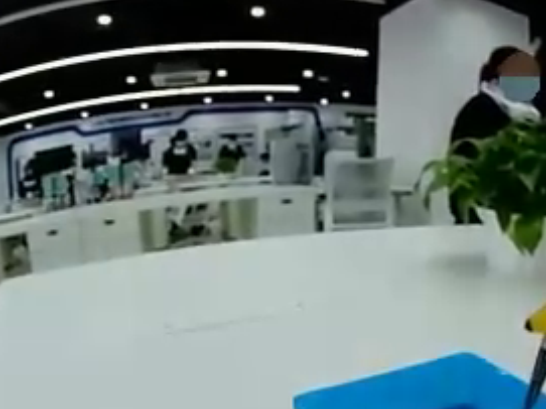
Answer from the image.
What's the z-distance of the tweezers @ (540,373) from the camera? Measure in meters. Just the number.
0.20

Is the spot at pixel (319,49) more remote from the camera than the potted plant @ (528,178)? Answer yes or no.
yes

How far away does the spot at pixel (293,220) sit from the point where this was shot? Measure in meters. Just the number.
2.91

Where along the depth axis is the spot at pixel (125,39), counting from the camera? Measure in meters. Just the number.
4.47

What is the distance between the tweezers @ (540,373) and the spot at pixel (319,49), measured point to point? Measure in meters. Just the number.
5.22

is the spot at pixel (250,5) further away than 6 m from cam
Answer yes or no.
no

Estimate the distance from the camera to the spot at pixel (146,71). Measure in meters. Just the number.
5.16

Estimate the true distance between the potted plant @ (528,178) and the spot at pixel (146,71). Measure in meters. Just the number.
5.28

